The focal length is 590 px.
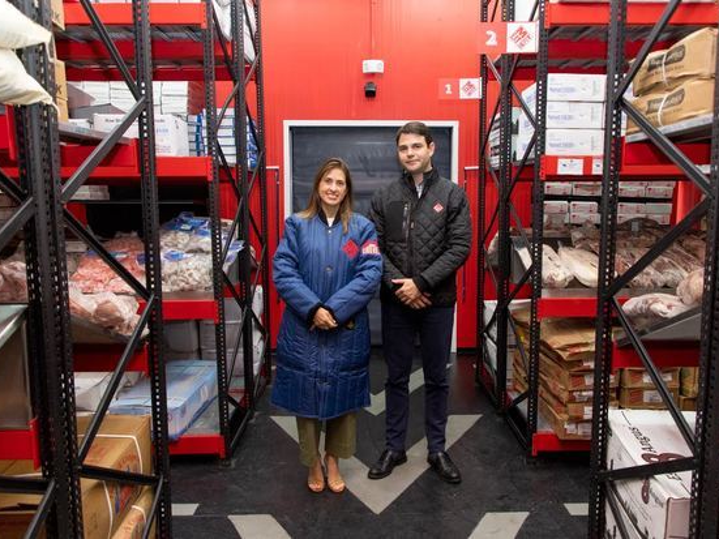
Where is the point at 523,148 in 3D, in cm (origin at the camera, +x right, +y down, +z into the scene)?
(100, -74, 360)

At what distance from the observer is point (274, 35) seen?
5.12 m

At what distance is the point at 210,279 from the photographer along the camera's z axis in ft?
10.7

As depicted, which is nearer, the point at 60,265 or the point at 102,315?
the point at 60,265

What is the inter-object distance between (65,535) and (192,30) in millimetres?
2511

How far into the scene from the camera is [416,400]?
4.31m

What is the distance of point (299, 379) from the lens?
2.80m

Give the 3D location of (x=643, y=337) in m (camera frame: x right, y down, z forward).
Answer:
(0.90, 0.21, 1.85)

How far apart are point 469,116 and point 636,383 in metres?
2.86

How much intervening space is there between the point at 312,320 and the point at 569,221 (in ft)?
8.24

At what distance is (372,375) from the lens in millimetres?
4932

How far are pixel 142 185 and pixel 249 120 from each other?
6.42ft

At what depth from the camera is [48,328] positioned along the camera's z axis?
1426mm

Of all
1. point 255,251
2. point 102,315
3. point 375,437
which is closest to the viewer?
point 102,315

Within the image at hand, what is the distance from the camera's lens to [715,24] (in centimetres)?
268

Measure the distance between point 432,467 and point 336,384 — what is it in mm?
831

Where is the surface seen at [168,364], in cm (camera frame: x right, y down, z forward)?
(-123, 61, 383)

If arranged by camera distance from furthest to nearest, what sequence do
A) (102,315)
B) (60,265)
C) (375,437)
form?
1. (375,437)
2. (102,315)
3. (60,265)

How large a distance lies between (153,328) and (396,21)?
3.88m

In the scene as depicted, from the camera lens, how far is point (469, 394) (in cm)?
441

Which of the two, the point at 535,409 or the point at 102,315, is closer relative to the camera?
the point at 102,315

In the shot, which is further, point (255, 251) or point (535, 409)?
point (255, 251)

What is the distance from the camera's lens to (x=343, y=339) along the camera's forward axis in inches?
110
